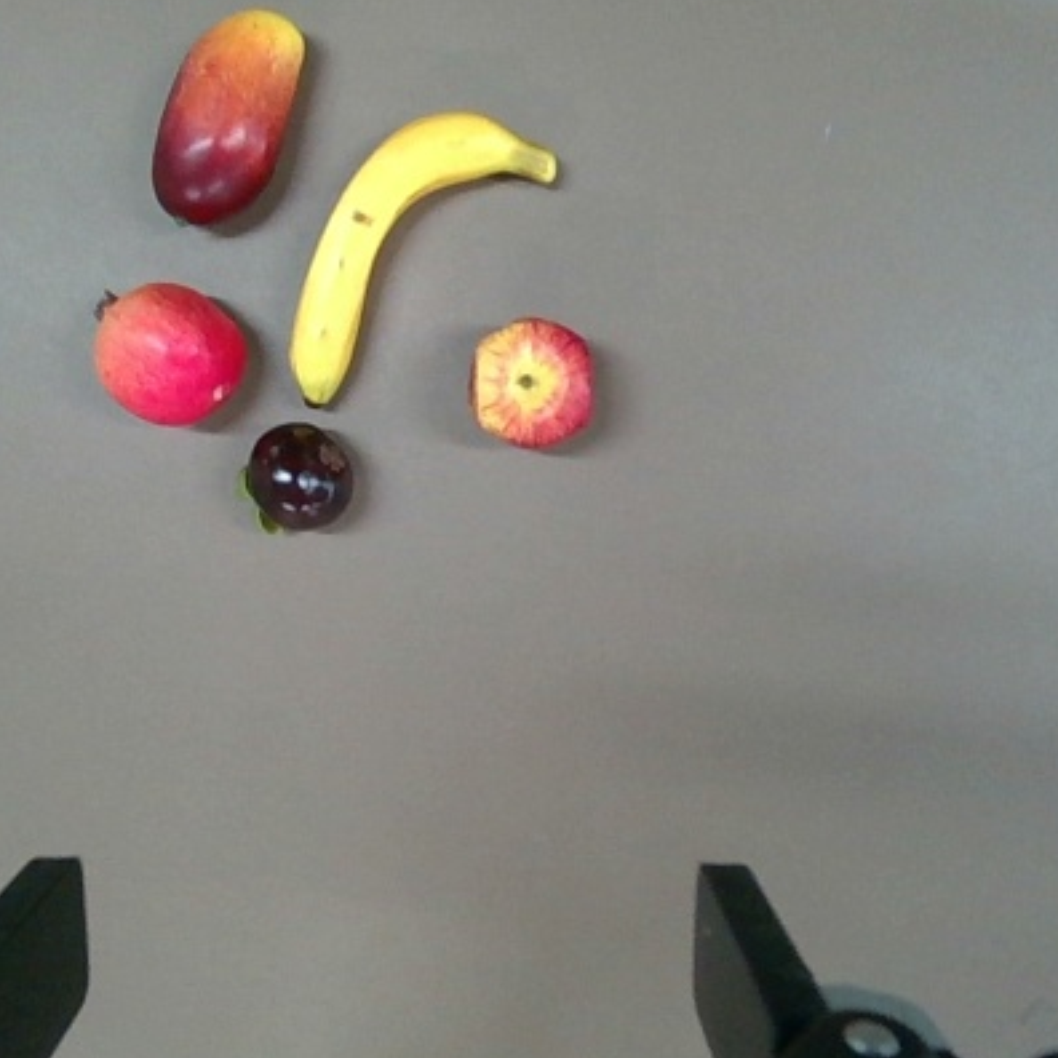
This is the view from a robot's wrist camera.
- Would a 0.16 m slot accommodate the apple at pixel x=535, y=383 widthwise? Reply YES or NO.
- YES
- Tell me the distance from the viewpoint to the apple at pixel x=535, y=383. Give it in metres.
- 0.536 m
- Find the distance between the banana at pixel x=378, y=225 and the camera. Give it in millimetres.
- 565 mm
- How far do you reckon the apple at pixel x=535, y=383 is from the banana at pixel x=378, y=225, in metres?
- 0.126 m
